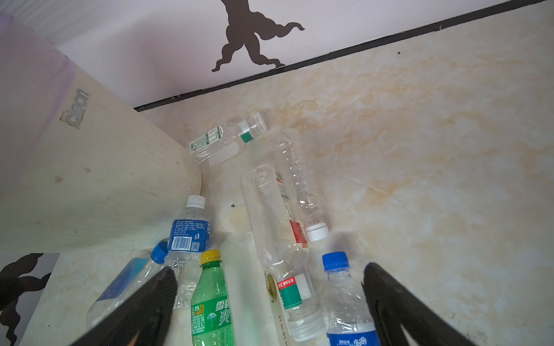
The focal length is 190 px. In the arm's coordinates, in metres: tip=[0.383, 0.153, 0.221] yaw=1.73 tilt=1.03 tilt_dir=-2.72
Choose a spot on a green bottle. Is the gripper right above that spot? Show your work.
Green bottle: at (211, 299)
Spot straight below the gripper: (326, 277)
Offset right in the picture ≈ -0.148 m
Offset up in the picture ≈ -0.022 m
Picture right, in the arm's axes = (cos(yaw), sin(yaw)) = (cos(1.73), sin(1.73)) = (-0.159, 0.987)
Picture up, in the arm's axes = (-sin(yaw), cos(yaw)) = (-0.987, -0.159)
Move = offset right × picture right + offset up × picture up = -0.148 × (-0.159, 0.987) + (-0.022) × (-0.987, -0.159) = (0.045, -0.143) m
Goal = tip + move = (0.383, 0.153) + (0.045, -0.143) = (0.428, 0.010) m
Length of the move = √(0.045² + (-0.143)²) = 0.150 m
Lined up (within 0.02 m)? 0.150 ≥ 0.02, so no
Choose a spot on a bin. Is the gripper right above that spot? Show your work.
Bin: at (89, 185)
Spot straight below the gripper: (326, 277)
Offset right in the picture ≈ -0.247 m
Offset up in the picture ≈ 0.096 m
Picture right, in the arm's axes = (cos(yaw), sin(yaw)) = (cos(1.73), sin(1.73)) = (-0.159, 0.987)
Picture up, in the arm's axes = (-sin(yaw), cos(yaw)) = (-0.987, -0.159)
Move = offset right × picture right + offset up × picture up = -0.247 × (-0.159, 0.987) + 0.096 × (-0.987, -0.159) = (-0.055, -0.259) m
Goal = tip + move = (0.383, 0.153) + (-0.055, -0.259) = (0.328, -0.106) m
Length of the move = √((-0.055)² + (-0.259)²) = 0.265 m
Lined up (within 0.02 m)? 0.265 ≥ 0.02, so no
